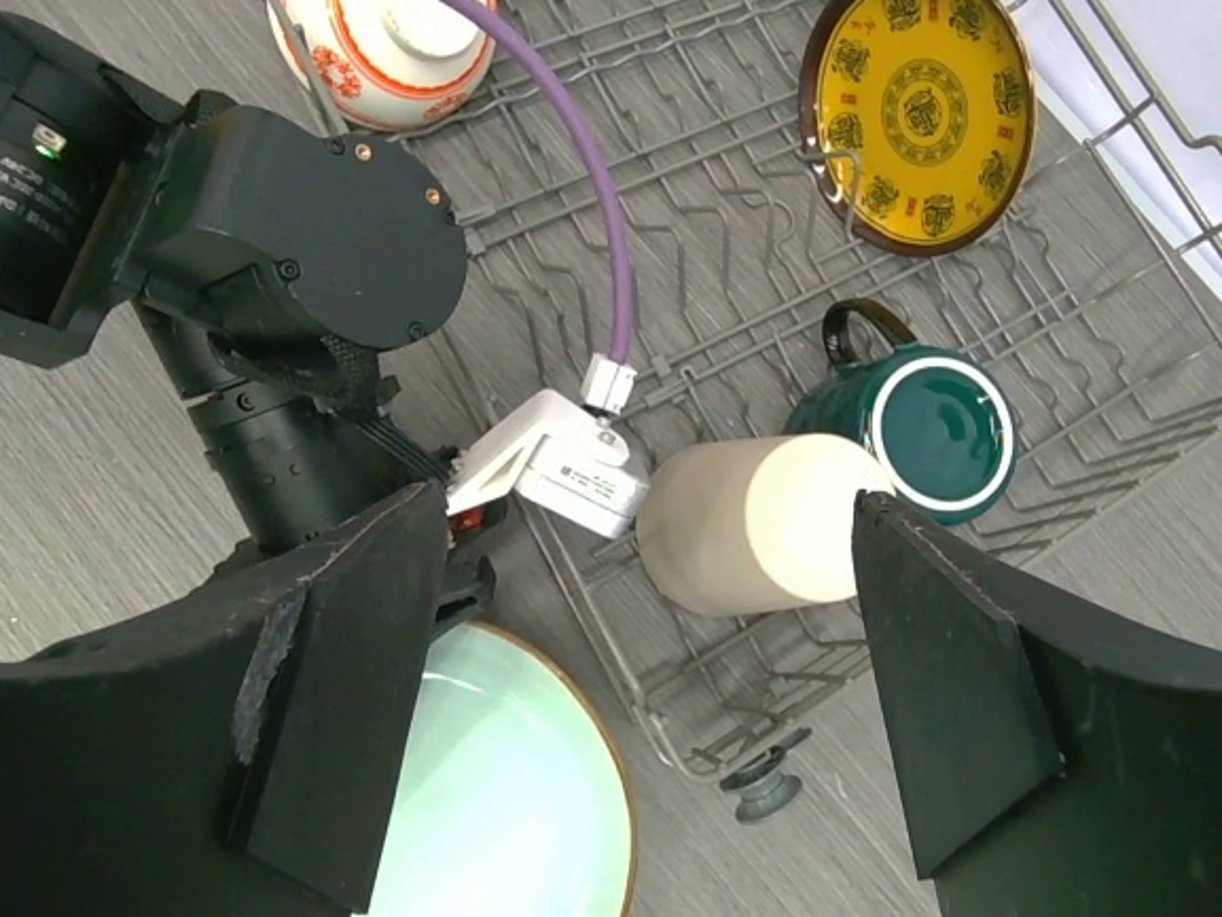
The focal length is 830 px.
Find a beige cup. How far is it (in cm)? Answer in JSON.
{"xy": [746, 519], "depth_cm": 29.1}
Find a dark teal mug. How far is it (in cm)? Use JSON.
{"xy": [924, 409], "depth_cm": 36.7}
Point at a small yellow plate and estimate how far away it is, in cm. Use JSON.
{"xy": [915, 75], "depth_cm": 43.2}
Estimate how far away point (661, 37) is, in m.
0.505
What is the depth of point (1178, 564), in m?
0.485
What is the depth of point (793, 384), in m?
0.460
